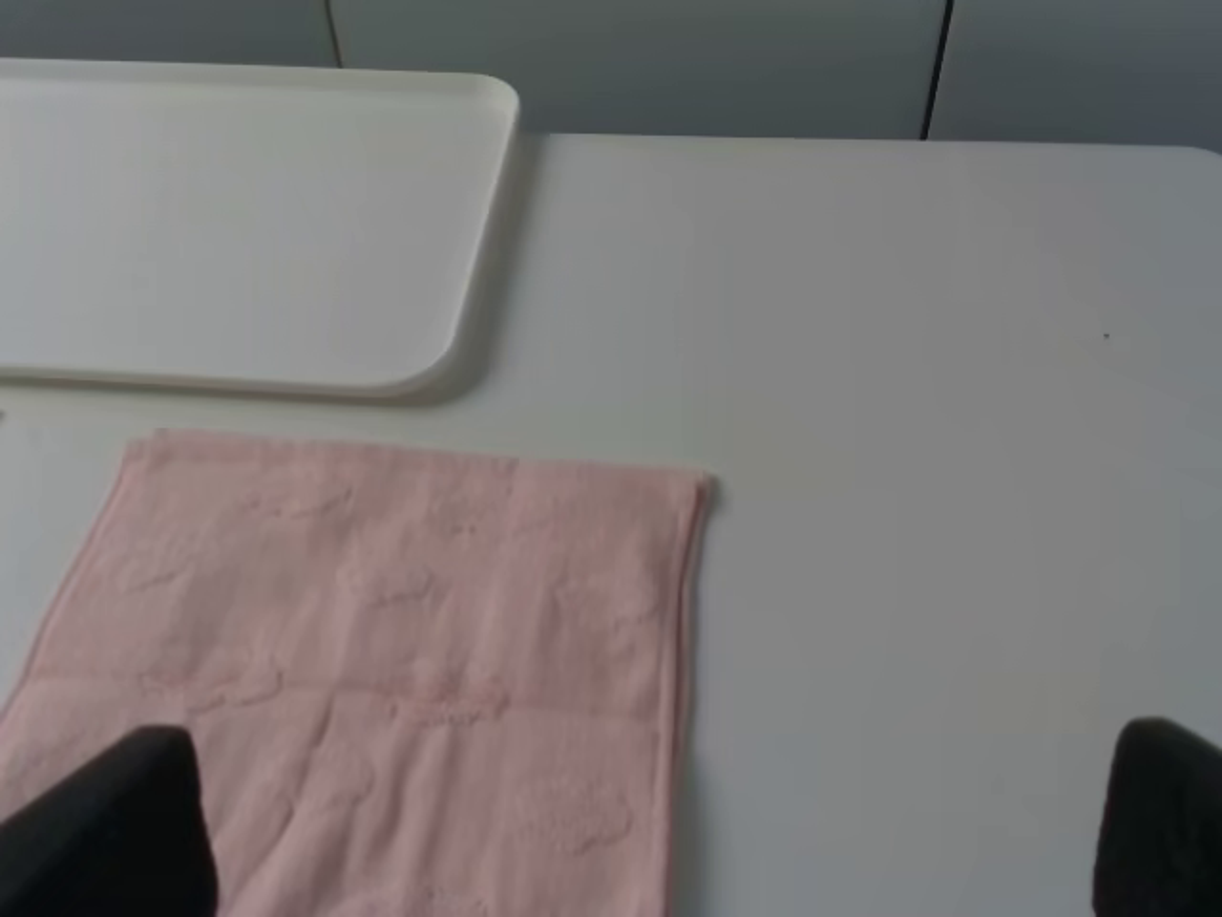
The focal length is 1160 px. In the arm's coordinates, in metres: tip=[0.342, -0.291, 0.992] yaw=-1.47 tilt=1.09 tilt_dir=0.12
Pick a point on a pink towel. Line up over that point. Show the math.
Pink towel: pixel (413, 650)
Where the gripper would land: below the picture
Offset right in the picture ~ -0.078 m
Offset up in the picture ~ 0.167 m
Picture right, in the arm's axes = (cos(yaw), sin(yaw)) = (cos(-1.47), sin(-1.47)) = (0.101, -0.995)
Picture up, in the arm's axes = (-sin(yaw), cos(yaw)) = (0.995, 0.101)
Move = offset right * picture right + offset up * picture up = -0.078 * (0.101, -0.995) + 0.167 * (0.995, 0.101) = (0.158, 0.094) m
Goal = tip + move = (0.342, -0.291) + (0.158, 0.094) = (0.500, -0.197) m
Length of the move = sqrt(0.158**2 + 0.094**2) = 0.184 m
Lined up before moving (within 0.02 m)? 0.184 >= 0.02, so no
